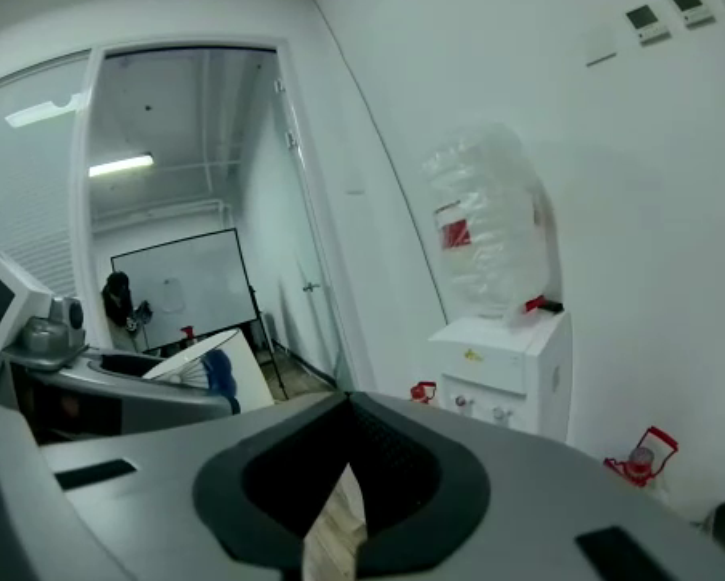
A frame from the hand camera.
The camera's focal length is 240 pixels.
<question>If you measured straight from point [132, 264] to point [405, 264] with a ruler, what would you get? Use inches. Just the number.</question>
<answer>93.4</answer>
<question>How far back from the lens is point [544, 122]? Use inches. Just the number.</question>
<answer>18.0</answer>
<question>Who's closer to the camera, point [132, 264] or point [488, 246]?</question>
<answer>point [488, 246]</answer>
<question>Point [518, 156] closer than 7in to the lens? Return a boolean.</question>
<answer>false</answer>
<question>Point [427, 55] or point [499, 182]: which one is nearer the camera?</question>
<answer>point [499, 182]</answer>
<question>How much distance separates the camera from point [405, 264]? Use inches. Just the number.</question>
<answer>39.7</answer>
